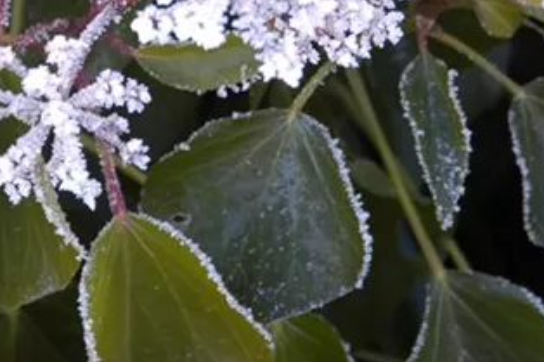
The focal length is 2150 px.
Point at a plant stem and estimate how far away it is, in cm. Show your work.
Location: (392, 170)
Endpoints: (349, 70), (440, 276)
Apparent span = √((440 - 349)² + (276 - 70)²) = 225 px
Real span ≈ 4.1 cm
Distance = focal length × real span / apparent span = 2150 × 4.1 / 225 = 39.2 cm
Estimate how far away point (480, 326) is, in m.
0.395
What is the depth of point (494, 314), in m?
0.395
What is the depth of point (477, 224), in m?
0.457
